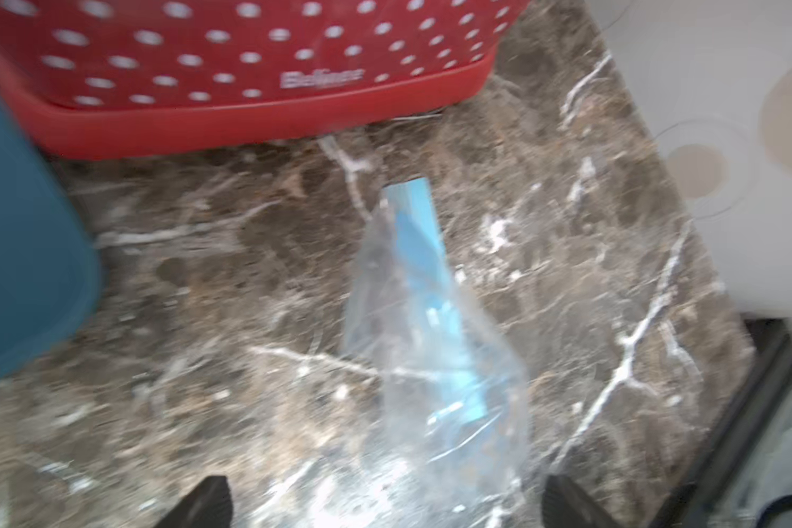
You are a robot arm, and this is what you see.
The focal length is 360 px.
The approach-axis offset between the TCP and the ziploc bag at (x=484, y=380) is 0.14 metres.
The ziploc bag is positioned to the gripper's right.
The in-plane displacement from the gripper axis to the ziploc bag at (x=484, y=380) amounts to 0.07 metres right and 0.08 metres down.
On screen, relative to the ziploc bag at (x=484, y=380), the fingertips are lower.
